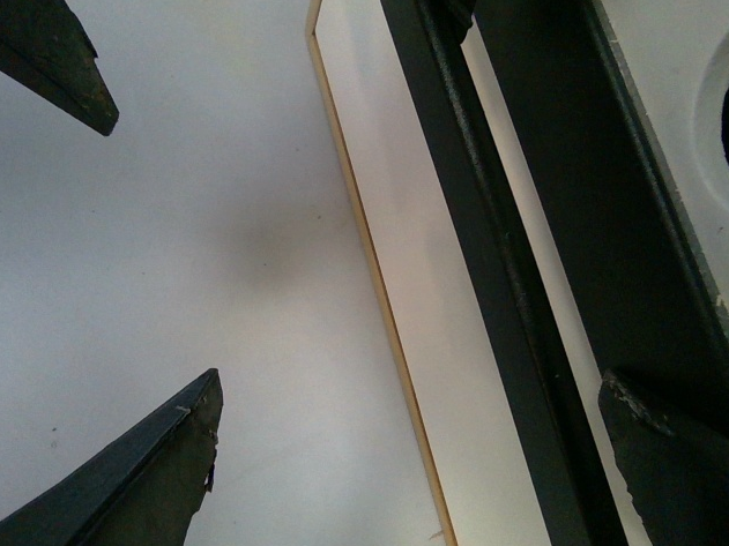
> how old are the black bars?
Can't tell their age from a photo.
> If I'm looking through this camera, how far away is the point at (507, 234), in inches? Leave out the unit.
3.3
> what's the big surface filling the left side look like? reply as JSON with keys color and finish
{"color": "pale grey-white", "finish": "smooth with a few small specks"}
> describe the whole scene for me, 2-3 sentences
Close-up of a smooth pale panel with a thin tan strip running beside a white band. Long black bars run diagonally down the right side, with part of a white piece with a rounded recess at the far right. Dark gripper fingers poke in from the edges.
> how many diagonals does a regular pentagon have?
A regular pentagon has five diagonals.
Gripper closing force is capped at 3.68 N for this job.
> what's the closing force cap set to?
The cap is 3.68 N.
